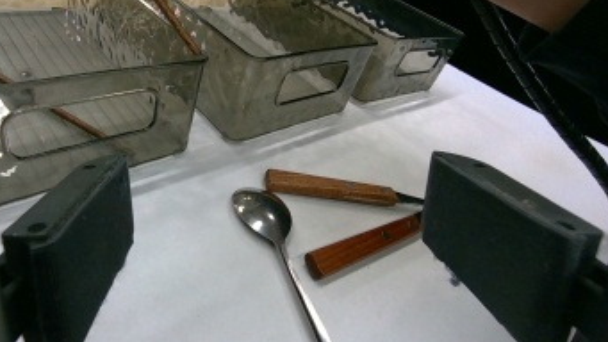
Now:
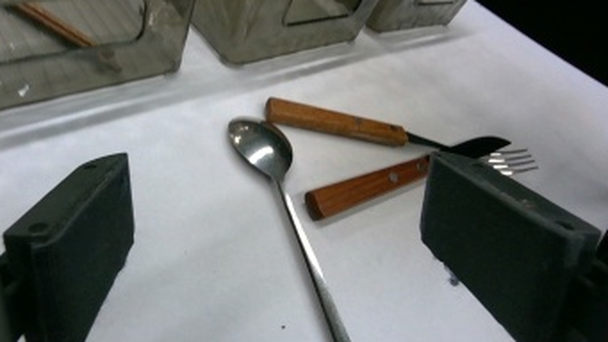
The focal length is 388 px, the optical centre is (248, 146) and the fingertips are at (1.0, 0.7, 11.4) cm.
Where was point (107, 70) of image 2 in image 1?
[124, 155]
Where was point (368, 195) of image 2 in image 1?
[363, 253]
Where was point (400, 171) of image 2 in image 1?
[392, 229]
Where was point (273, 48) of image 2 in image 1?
[269, 125]
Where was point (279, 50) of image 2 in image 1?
[274, 126]
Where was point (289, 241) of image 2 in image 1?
[293, 300]
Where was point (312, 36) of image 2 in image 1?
[304, 111]
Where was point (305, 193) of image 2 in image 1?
[305, 254]
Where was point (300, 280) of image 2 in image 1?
[305, 337]
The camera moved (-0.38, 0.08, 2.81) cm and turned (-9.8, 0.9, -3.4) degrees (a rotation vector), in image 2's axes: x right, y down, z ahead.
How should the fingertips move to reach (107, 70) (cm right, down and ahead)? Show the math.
Match in image 1: (124, 155)
Lens distortion: small
With the camera's turn undone = (124, 155) rotated by (9.8, -0.9, 3.4) degrees = (117, 80)
Shift in x = 117 - 107 = 10 px
Pixels from centre = 117 - 248 = -131 px
Depth = (focal length * move right - pixels from centre * move ahead) / shift = (388 * (-0.38) - (-131) * 2.81) / 10 = (-147.44 - (-368.11)) / 10 = 220.67 / 10 = 22.1 cm
Right of the camera = (x - centre x) * depth / focal length = (107 - 248) * 22.1 / 388 = -8.0 cm
Down from the camera = (y - centre y) * depth / focal length = (70 - 146) * 22.1 / 388 = -4.3 cm
Offset = (right, down, depth) - fingertips = (-8.0, -4.3, 22.1) - (1.0, 0.7, 11.4) = (-9.0, -5.0, 10.7) cm
Between the fingers? no
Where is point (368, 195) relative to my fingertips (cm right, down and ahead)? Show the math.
Match in image 1: (363, 253)
Lens distortion: small
With the camera's turn undone = (363, 253) rotated by (9.8, -0.9, 3.4) degrees = (348, 190)
Shift in x = 348 - 368 = -20 px
Pixels from centre = 348 - 248 = 100 px
Depth = (focal length * move right - pixels from centre * move ahead) / shift = (388 * (-0.38) - 100 * 2.81) / (-20) = (-147.44 - 281) / (-20) = -428.44 / (-20) = 21.4 cm
Right of the camera = (x - centre x) * depth / focal length = (368 - 248) * 21.4 / 388 = 6.6 cm
Down from the camera = (y - centre y) * depth / focal length = (195 - 146) * 21.4 / 388 = 2.7 cm
Offset = (right, down, depth) - fingertips = (6.6, 2.7, 21.4) - (1.0, 0.7, 11.4) = (5.6, 2.0, 10.0) cm
Between the fingers? no
